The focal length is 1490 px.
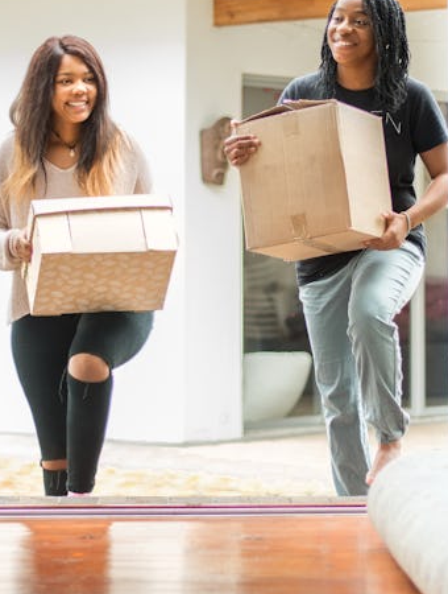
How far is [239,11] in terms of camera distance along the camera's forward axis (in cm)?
701

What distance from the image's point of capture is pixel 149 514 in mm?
3822

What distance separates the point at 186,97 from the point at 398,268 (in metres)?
3.27

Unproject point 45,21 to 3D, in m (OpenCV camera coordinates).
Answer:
(-0.87, -1.35, 7.27)

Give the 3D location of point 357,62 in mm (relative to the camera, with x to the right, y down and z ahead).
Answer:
(370, -648, 4115)

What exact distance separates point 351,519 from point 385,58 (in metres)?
1.25

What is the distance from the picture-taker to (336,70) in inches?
162

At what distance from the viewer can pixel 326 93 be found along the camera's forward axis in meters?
4.11

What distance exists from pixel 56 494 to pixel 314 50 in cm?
412

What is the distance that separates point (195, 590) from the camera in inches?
112

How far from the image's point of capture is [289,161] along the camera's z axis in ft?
12.5

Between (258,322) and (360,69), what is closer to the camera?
(360,69)

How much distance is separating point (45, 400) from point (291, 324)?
3673 millimetres

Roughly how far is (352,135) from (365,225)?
230mm

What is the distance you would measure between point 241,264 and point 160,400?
0.79m

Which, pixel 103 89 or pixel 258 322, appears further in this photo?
pixel 258 322

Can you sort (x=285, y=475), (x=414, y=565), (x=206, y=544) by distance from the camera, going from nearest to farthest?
(x=414, y=565)
(x=206, y=544)
(x=285, y=475)

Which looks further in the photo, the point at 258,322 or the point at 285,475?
the point at 258,322

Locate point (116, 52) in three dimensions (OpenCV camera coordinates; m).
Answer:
(-0.52, -1.18, 7.14)

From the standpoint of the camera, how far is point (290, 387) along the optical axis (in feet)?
25.0

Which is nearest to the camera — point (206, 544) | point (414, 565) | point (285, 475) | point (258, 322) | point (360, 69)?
point (414, 565)

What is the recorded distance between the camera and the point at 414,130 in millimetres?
4107

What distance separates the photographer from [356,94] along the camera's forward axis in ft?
13.4
